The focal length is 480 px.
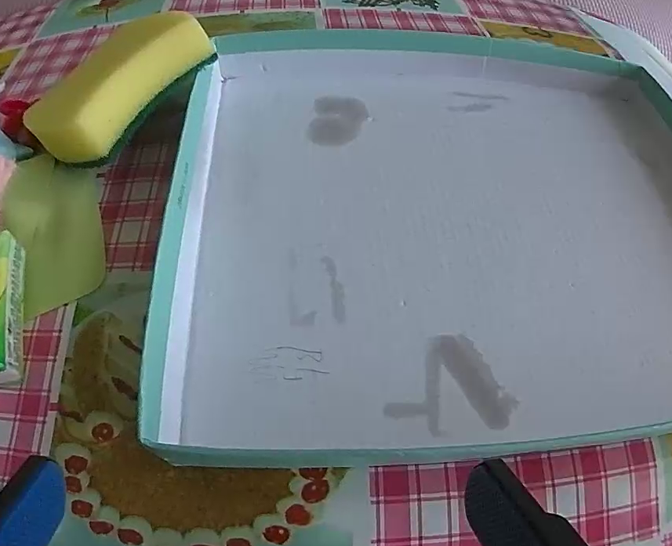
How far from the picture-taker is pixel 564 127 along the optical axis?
253mm

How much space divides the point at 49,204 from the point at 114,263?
0.06 metres

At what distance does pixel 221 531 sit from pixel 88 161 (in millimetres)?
167

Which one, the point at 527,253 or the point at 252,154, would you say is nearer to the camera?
the point at 527,253

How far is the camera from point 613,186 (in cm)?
23.0

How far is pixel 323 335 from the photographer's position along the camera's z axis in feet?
0.58

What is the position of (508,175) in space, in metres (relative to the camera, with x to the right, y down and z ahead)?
(0.087, -0.049, 0.226)

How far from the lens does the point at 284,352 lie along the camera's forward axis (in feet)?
0.56

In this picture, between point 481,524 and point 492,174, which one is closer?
point 481,524

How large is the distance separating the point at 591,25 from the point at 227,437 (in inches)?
18.06

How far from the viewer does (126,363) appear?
167 millimetres

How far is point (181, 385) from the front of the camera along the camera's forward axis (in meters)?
0.16

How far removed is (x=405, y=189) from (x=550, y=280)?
0.08 m

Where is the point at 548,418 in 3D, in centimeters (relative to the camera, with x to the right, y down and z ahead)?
(8.0, 5.1, 16.0)

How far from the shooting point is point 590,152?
24.3 centimetres

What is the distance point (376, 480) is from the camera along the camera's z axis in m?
0.15

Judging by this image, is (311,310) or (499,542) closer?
(499,542)
